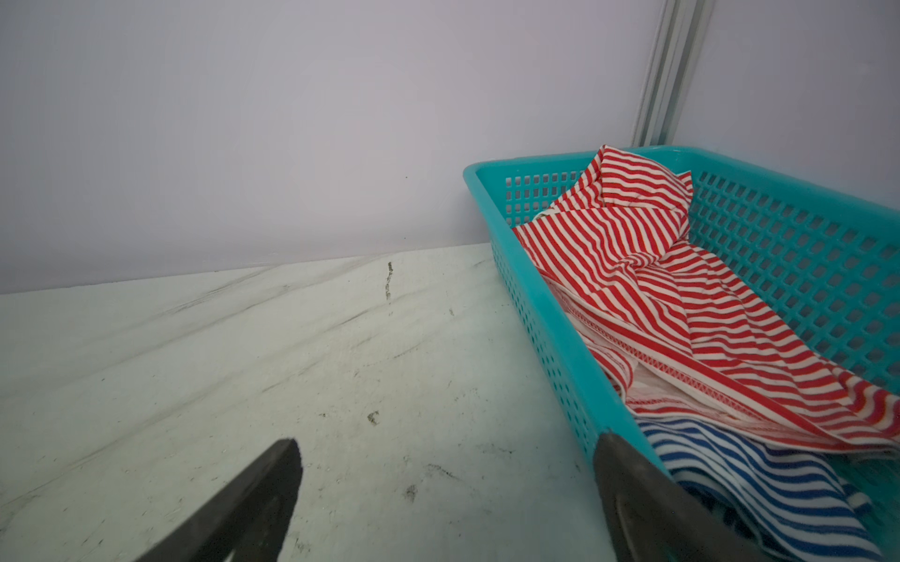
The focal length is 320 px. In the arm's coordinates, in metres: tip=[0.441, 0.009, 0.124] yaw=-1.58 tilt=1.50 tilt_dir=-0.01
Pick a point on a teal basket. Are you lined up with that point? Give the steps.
Teal basket: at (804, 229)
Spot straight below the gripper: below the picture
Gap right in the picture ≈ 0.278 m
Gap up in the picture ≈ 0.164 m
Picture right, in the arm's axes = (cos(yaw), sin(yaw)) = (cos(-1.58), sin(-1.58)) = (-0.009, -1.000)
Picture up, in the arm's axes = (-sin(yaw), cos(yaw)) = (1.000, -0.009)
Move = gap right · picture right + gap up · picture up = 0.278 · (-0.009, -1.000) + 0.164 · (1.000, -0.009) = (0.161, -0.279) m
New position = tip + move = (0.441, 0.009) + (0.161, -0.279) = (0.602, -0.270) m
Distance to move = √(0.161² + (-0.279)²) = 0.322 m
Lined up (within 0.02 m)? 0.322 ≥ 0.02, so no
